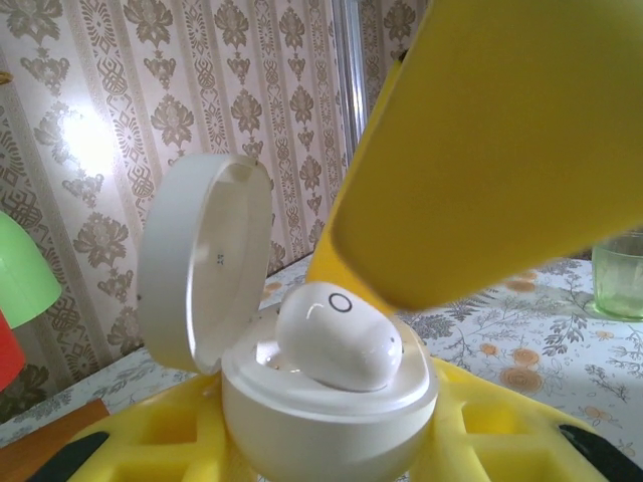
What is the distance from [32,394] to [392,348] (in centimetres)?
56.1

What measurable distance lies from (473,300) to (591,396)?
0.21 metres

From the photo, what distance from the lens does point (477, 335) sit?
0.48 meters

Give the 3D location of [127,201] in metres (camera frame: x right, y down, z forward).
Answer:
(-0.269, -0.055, 0.529)

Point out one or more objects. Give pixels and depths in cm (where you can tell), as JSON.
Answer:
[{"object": "white earbud", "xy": [336, 337]}, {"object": "white charging case", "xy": [332, 411], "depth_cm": 5.5}]

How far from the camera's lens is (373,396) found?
59mm

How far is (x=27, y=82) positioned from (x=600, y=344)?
0.70 m

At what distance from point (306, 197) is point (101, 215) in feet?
1.32

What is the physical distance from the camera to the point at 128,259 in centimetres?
53.8

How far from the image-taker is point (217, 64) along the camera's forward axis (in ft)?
2.01

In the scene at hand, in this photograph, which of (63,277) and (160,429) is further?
(63,277)

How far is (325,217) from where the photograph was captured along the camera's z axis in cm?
86.7

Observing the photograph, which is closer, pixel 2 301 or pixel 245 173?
pixel 245 173

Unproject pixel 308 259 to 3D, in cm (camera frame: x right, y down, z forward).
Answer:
(-3.2, 3.6, 79.1)

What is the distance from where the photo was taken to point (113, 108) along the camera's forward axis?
50.1cm

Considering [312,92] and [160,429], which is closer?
[160,429]

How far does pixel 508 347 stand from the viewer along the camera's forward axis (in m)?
0.45

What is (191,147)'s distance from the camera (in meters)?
0.59
